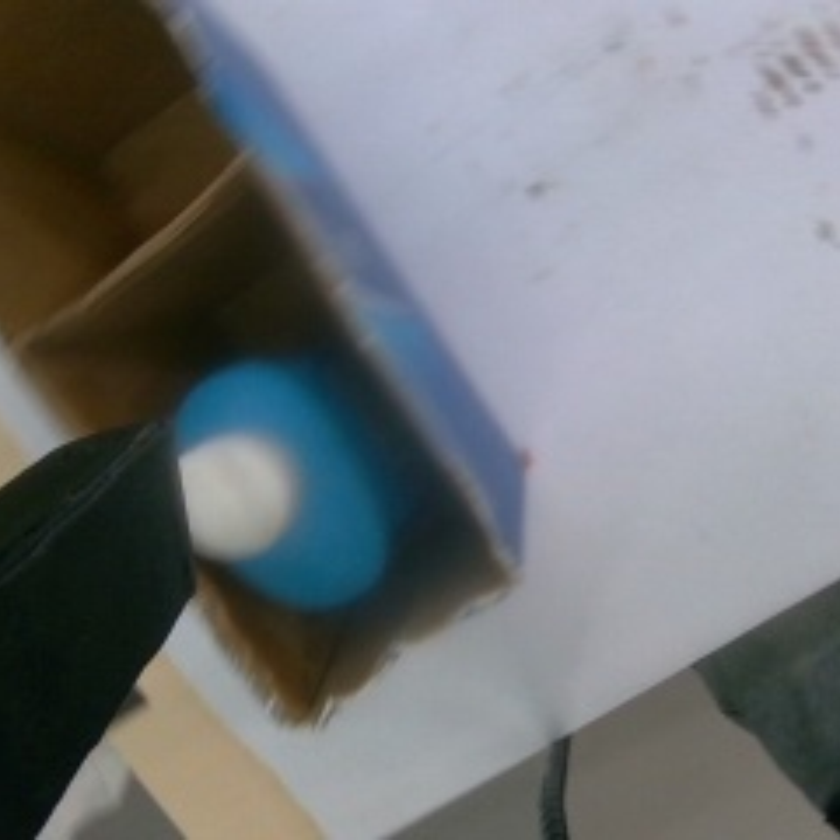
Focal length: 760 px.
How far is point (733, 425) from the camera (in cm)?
38.9
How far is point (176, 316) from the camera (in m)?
0.33
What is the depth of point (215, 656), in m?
0.43
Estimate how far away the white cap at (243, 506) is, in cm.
21.2
